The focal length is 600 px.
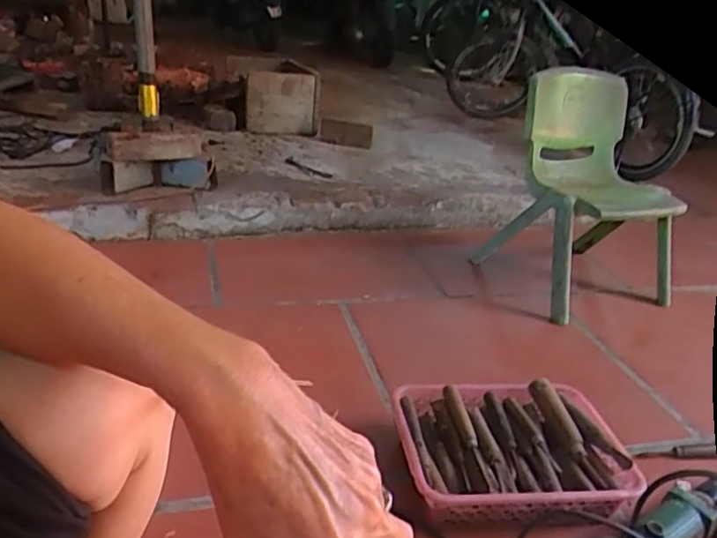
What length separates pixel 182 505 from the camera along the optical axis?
2.611 feet

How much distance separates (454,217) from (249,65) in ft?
4.703

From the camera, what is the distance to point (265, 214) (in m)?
1.601

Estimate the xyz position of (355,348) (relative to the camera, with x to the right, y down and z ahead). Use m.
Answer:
(-0.005, 0.159, 1.195)

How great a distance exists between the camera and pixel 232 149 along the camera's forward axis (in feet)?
7.062

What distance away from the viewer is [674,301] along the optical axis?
1493 millimetres

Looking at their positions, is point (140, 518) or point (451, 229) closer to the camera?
point (140, 518)

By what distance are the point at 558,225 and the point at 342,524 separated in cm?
116.1

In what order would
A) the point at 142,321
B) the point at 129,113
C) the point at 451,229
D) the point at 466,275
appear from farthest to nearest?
the point at 129,113 > the point at 451,229 > the point at 466,275 > the point at 142,321

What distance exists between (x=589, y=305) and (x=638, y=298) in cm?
15.7

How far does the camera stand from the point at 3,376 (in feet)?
1.103

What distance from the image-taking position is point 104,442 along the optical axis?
34.6 cm

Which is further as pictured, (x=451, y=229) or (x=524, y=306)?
(x=451, y=229)

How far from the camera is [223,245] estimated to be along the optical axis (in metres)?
1.593

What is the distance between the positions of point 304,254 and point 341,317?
15.24 inches

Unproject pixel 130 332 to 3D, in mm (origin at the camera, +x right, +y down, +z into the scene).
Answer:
(-110, 31, 290)

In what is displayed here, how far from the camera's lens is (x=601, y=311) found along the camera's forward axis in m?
1.432

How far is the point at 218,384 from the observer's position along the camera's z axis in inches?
10.68

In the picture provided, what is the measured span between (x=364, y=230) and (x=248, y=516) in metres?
1.413

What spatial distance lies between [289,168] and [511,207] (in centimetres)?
75.9

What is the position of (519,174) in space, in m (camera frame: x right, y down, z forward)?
(0.598, -0.353, 2.239)

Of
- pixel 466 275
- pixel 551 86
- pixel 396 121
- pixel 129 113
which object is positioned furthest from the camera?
pixel 396 121

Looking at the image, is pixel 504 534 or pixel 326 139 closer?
pixel 504 534
